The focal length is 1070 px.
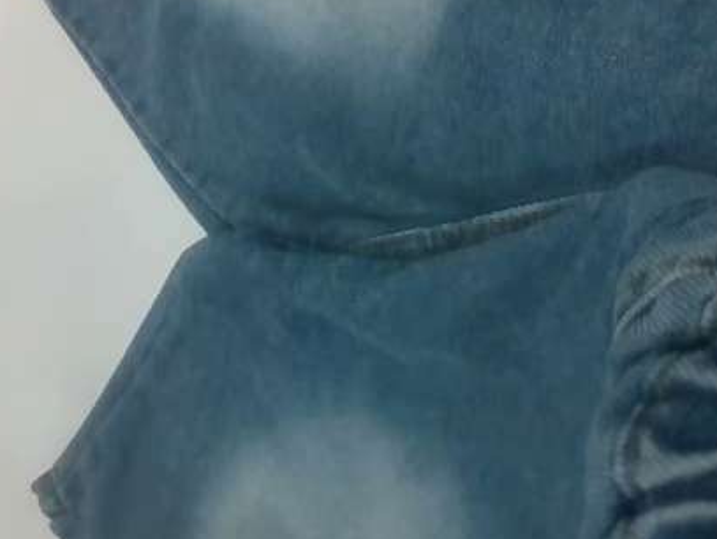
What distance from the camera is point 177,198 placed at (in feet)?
1.52

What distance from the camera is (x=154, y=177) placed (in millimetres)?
473

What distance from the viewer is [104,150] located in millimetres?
500

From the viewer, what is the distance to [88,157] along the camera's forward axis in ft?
1.67

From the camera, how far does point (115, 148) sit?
49.3 cm
